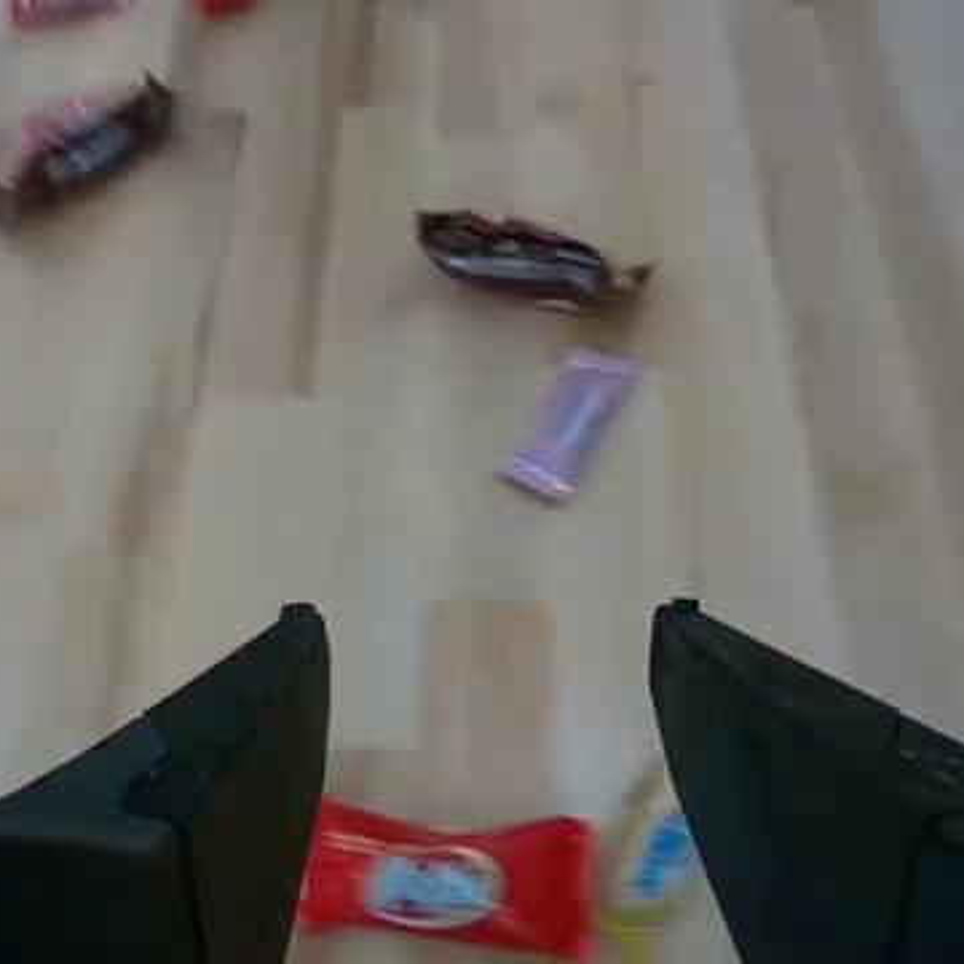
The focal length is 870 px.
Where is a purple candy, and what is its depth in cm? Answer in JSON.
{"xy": [569, 427], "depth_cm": 30.6}
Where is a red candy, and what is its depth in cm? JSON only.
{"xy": [448, 879], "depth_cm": 23.4}
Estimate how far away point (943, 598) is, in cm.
27.6
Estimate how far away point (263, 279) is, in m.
0.35
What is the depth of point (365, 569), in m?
0.29
